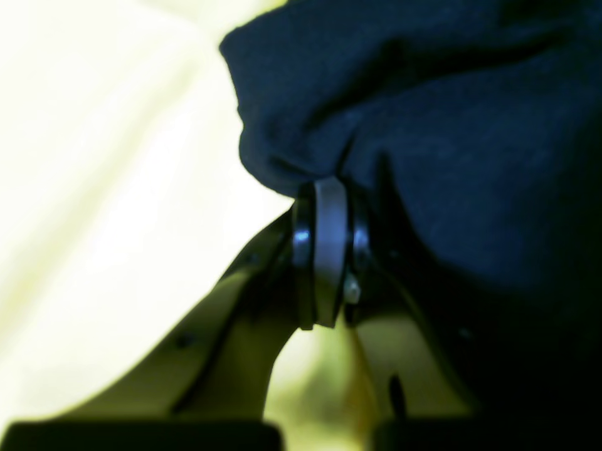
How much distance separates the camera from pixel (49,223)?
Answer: Close to 114 millimeters.
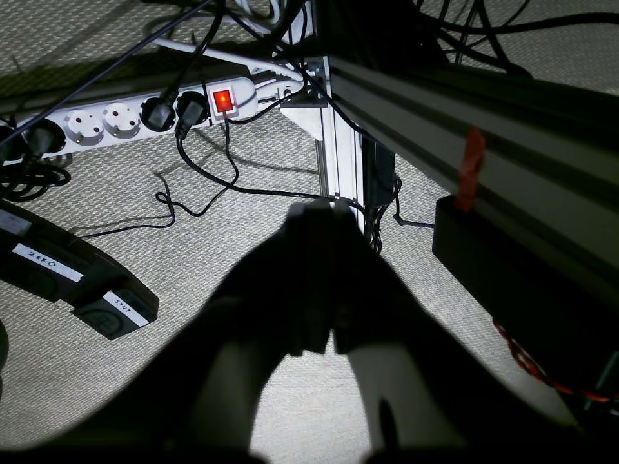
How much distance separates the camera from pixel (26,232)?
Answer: Close to 544 millimeters.
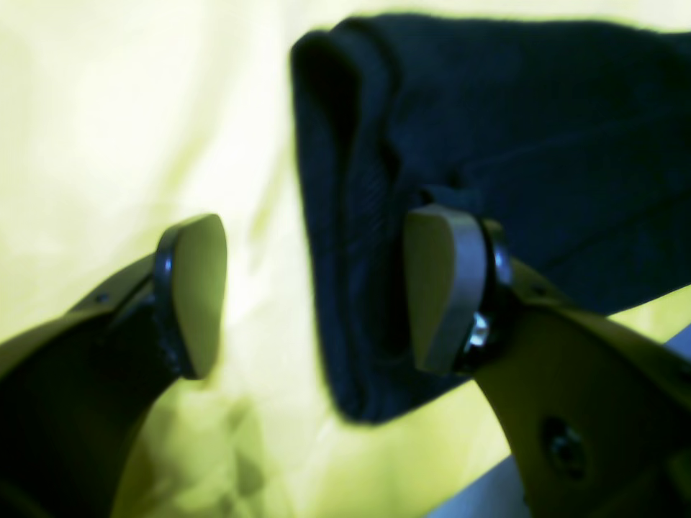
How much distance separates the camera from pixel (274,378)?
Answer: Close to 142 millimeters.
